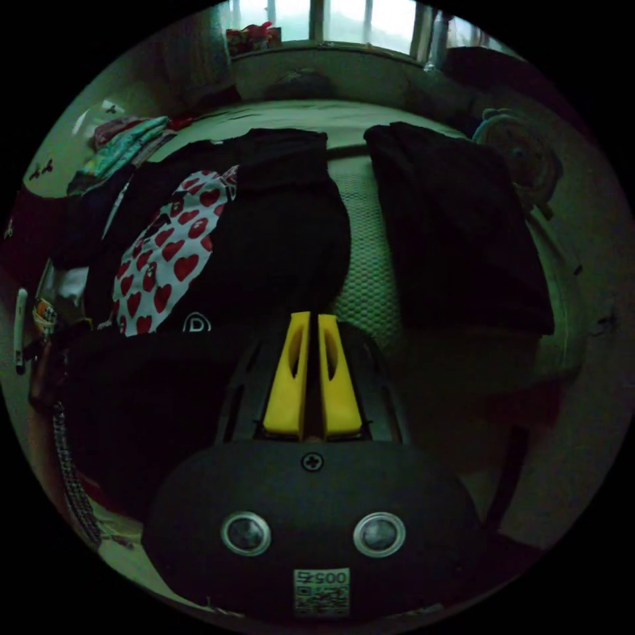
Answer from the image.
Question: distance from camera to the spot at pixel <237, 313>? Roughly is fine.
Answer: Around 195 millimetres

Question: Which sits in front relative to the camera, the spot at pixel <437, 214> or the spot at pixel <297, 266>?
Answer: The spot at pixel <437, 214>

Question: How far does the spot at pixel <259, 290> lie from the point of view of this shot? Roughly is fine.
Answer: Around 198 millimetres

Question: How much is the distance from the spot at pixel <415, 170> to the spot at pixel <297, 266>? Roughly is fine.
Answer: Around 187 millimetres

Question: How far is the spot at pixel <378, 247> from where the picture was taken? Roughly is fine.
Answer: Around 216 millimetres

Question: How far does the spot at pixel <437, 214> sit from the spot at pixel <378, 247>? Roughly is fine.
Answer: Around 88 millimetres

